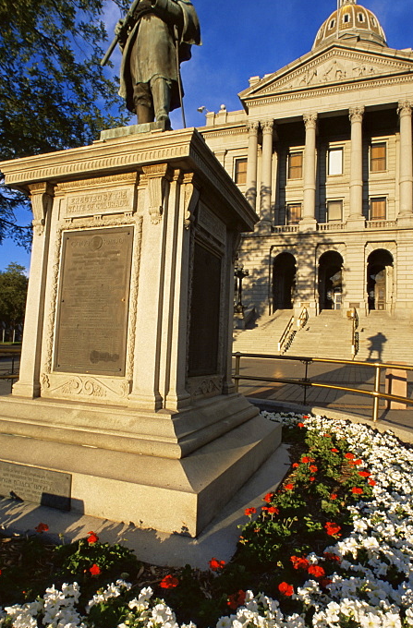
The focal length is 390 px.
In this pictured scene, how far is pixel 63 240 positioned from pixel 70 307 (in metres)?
0.80

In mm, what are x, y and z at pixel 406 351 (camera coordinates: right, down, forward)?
(11254, 2109, 21199)

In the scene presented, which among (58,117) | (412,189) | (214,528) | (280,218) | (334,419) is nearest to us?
(214,528)

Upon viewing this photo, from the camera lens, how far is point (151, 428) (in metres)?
3.52

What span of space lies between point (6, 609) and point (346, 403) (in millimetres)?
8473

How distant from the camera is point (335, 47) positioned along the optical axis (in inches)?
1402

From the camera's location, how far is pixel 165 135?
3.89 meters

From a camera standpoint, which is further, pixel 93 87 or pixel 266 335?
pixel 266 335

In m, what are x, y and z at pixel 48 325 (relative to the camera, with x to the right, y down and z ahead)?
(-1.74, 0.14, 4.50)

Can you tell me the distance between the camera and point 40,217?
470 cm

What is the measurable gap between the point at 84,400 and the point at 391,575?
10.2ft

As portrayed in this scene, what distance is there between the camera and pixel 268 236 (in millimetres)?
36116

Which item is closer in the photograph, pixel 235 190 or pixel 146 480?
pixel 146 480

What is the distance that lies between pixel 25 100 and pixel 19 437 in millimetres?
14124

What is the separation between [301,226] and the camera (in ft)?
115

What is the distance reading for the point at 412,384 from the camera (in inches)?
466

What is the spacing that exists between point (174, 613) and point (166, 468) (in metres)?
1.24

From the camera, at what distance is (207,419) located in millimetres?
4076

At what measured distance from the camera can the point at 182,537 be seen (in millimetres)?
2906

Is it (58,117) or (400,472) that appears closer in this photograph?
(400,472)

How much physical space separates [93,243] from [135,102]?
204cm

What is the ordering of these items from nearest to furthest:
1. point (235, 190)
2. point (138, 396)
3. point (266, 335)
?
point (138, 396) < point (235, 190) < point (266, 335)

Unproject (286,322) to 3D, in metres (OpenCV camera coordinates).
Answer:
(6.23, 0.70, 29.77)
